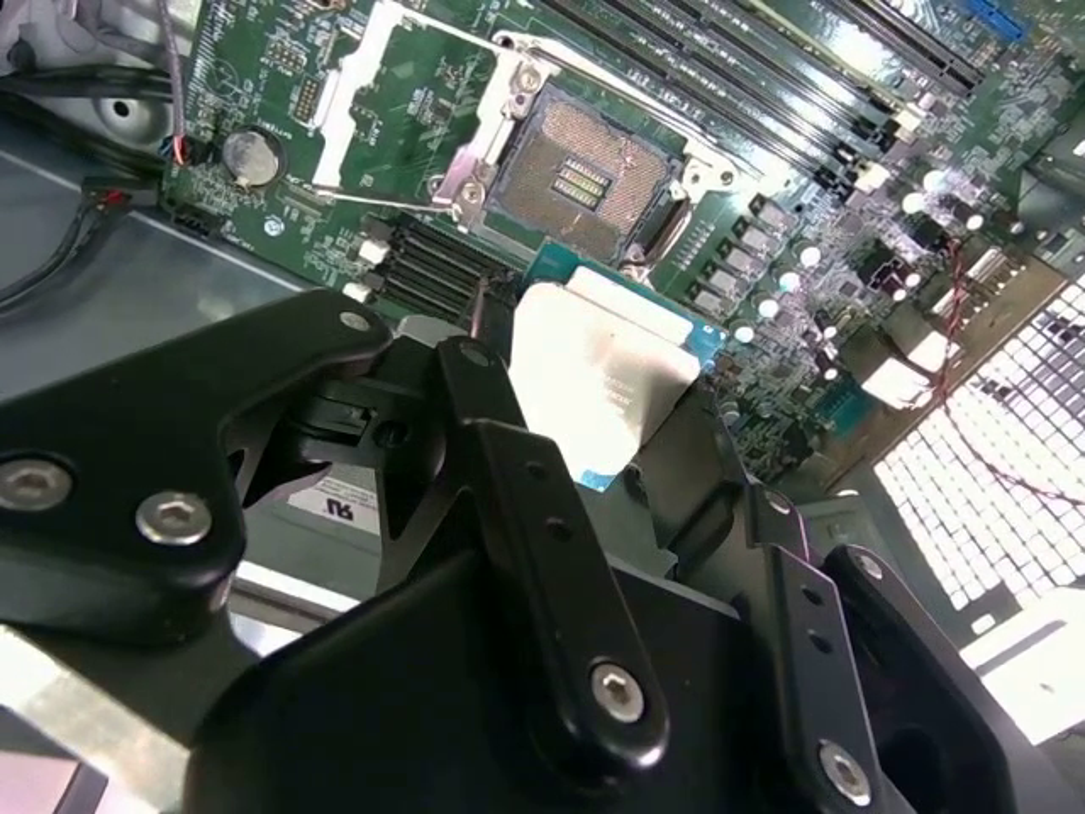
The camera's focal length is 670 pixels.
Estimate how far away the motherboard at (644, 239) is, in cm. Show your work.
Physical size ≈ 31.7 cm
Endpoints: (222, 239), (1019, 239)
Size in the image = 1019 - 222 = 797 px
Depth = focal length × physical size / size in the image = 670 × 31.7 / 797 = 26.6 cm
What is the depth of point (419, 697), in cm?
6.1
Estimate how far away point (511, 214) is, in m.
0.261
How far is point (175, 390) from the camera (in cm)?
7.6
